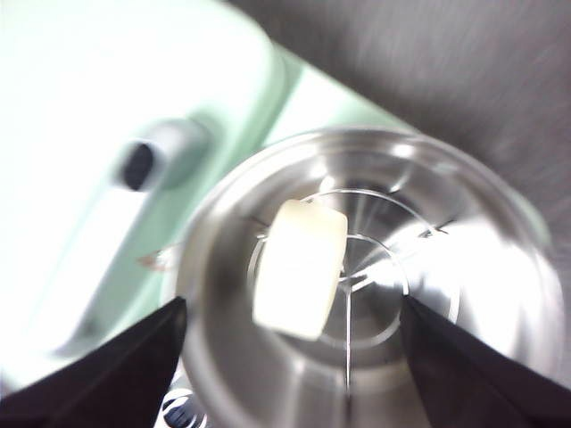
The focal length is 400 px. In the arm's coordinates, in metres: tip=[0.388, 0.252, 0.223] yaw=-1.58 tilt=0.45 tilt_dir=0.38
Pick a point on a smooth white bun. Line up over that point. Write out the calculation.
Smooth white bun: pixel (299, 268)
Going straight down, the gripper lands at: (316, 284)
Offset right in the image ≈ -0.007 m
Offset up in the image ≈ 0.007 m
Image right, in the arm's axes = (cos(yaw), sin(yaw)) = (cos(-1.58), sin(-1.58)) = (-0.009, -1.000)
Image up, in the arm's axes = (-sin(yaw), cos(yaw)) = (1.000, -0.009)
Move = offset right × image right + offset up × image up = -0.007 × (-0.009, -1.000) + 0.007 × (1.000, -0.009) = (0.007, 0.007) m
New position = tip + move = (0.388, 0.252) + (0.007, 0.007) = (0.395, 0.259) m
Length of the move = √(0.007² + 0.007²) = 0.010 m
Already lined up (within 0.02 m)? 0.010 < 0.02, so yes
